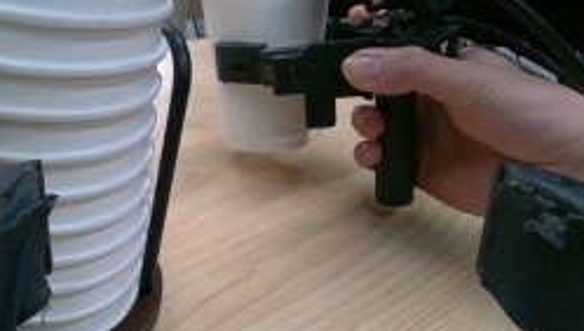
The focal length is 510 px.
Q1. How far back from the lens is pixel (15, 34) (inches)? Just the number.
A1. 5.0

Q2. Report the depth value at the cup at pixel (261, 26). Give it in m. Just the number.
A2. 0.315

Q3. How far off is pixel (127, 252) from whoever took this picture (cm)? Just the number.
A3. 19.5

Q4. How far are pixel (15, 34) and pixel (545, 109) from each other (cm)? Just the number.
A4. 22.9

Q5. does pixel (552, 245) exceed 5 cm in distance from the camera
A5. yes

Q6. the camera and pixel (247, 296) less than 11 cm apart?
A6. no

